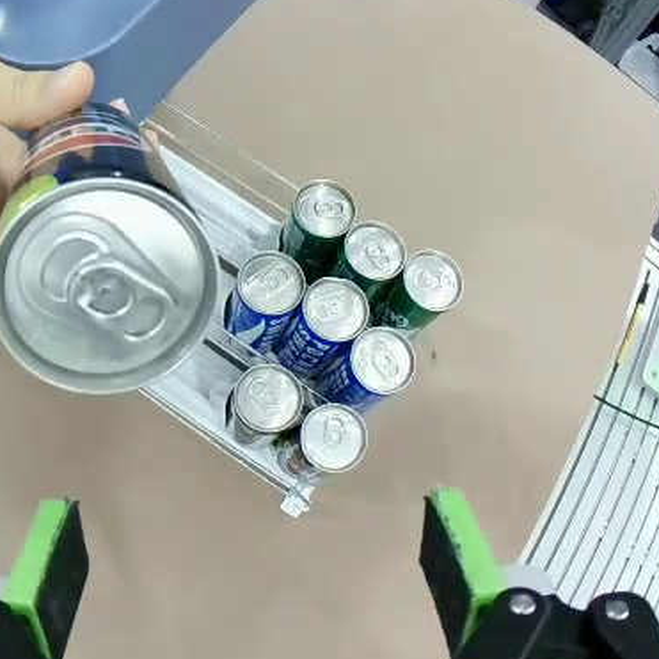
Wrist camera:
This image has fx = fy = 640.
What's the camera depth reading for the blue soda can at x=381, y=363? 469 mm
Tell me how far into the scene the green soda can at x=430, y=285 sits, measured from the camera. 495 mm
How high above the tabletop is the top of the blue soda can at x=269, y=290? 142 mm
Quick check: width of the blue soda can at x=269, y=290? 48 mm
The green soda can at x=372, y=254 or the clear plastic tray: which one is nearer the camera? The green soda can
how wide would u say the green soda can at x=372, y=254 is 49 mm
